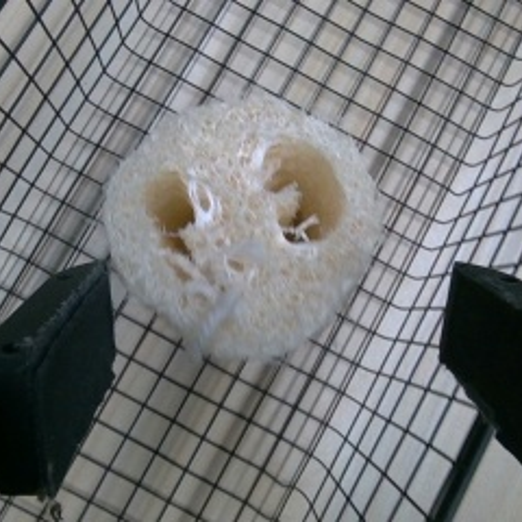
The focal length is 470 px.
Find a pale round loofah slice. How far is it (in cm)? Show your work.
Pixel: (244, 222)
Edges: (150, 136), (343, 305)
Apparent size = √((343 - 150)² + (305 - 136)²) = 257 px
Physical size ≈ 5.8 cm
Depth = focal length · physical size / apparent size = 470 · 5.8 / 257 = 10.6 cm
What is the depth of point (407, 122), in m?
0.194
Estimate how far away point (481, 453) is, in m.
0.103
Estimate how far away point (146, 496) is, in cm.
17.4
